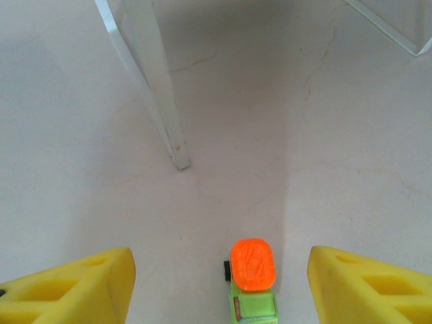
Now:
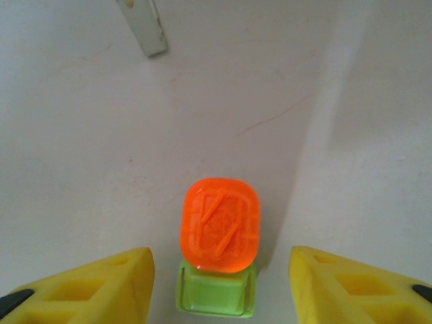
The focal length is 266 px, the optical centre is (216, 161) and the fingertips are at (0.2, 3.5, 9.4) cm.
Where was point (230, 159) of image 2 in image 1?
[243, 227]
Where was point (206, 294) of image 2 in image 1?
[253, 304]
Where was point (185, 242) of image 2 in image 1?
[238, 277]
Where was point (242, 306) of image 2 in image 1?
[274, 308]
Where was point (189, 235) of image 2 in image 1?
[239, 273]
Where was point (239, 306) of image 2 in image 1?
[272, 309]
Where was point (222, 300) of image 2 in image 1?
[263, 306]
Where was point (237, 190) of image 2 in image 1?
[258, 243]
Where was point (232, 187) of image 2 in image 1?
[256, 242]
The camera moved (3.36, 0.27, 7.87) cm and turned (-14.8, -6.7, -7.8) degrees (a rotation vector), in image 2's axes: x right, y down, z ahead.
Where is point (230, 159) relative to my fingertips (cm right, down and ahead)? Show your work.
Same point in image 1: (243, 227)
Lens distortion: small
Corrected for the turn = (243, 227) rotated by (14.8, 6.7, 7.8) degrees = (269, 163)
Disparity in x = 269 − 230 = 39 px
Pixels from centre = 269 − 216 = 53 px
Depth = (focal length × move right − pixels from centre × move ahead) ÷ disparity = (266 × 3.36 − 53 × 7.87) ÷ 39 = (893.76 − 417.11) ÷ 39 = 476.65 ÷ 39 = 12.2 cm
Right of the camera = (x − centre x) × depth ÷ focal length = (230 − 216) × 12.2 ÷ 266 = 0.6 cm
Down from the camera = (y − centre y) × depth ÷ focal length = (159 − 161) × 12.2 ÷ 266 = -0.1 cm
Offset = (right, down, depth) − fingertips = (0.6, -0.1, 12.2) − (0.2, 3.5, 9.4) = (0.4, -3.6, 2.8) cm
Would closing now pinch that exact spot? no
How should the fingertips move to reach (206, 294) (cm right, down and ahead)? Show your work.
Same point in image 1: (253, 304)
Lens distortion: small
Corrected for the turn = (253, 304) rotated by (14.8, 6.7, 7.8) degrees = (266, 232)
Disparity in y = 232 − 294 = -62 px
Pixels from centre = 232 − 161 = 71 px
Depth = (focal length × move down − pixels from centre × move ahead) ÷ disparity = (266 × 0.27 − 71 × 7.87) ÷ (-62) = (71.82 − 558.77) ÷ (-62) = -486.95 ÷ (-62) = 7.9 cm
Right of the camera = (x − centre x) × depth ÷ focal length = (206 − 216) × 7.9 ÷ 266 = -0.3 cm
Down from the camera = (y − centre y) × depth ÷ focal length = (294 − 161) × 7.9 ÷ 266 = 4.0 cm
Offset = (right, down, depth) − fingertips = (-0.3, 4.0, 7.9) − (0.2, 3.5, 9.4) = (-0.5, 0.5, -1.5) cm
Would closing now pinch that exact spot? yes
